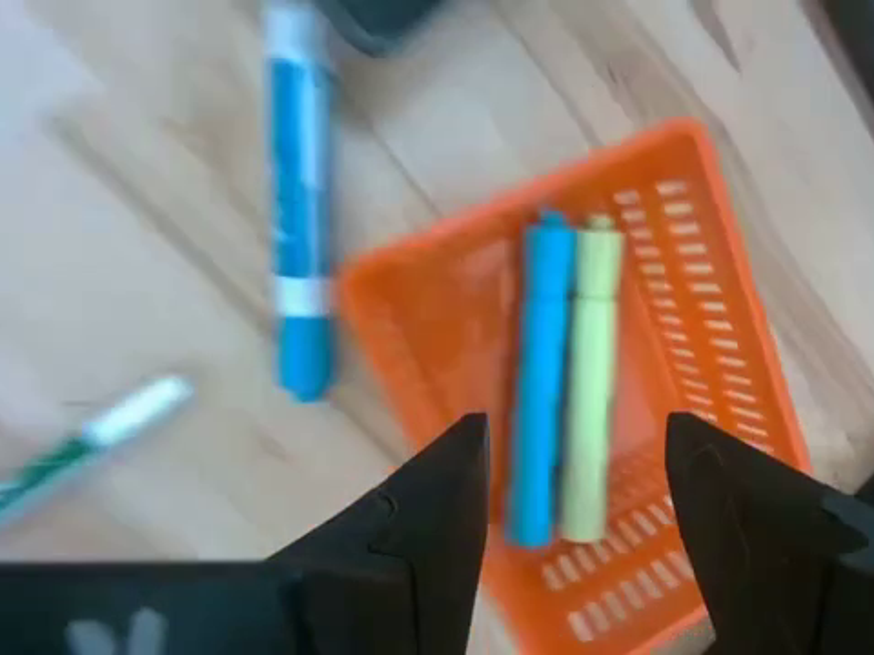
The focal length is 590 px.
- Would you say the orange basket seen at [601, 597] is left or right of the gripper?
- Right.
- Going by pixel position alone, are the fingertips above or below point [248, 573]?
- Above.
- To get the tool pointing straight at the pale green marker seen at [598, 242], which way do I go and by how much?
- Right: 1.6 centimetres / up: 1.2 centimetres.
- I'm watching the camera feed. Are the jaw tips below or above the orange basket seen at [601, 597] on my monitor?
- Above.
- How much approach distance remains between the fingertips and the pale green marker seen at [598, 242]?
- Approx. 10.7 centimetres.
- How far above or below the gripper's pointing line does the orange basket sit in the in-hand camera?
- Down: 10.8 centimetres.
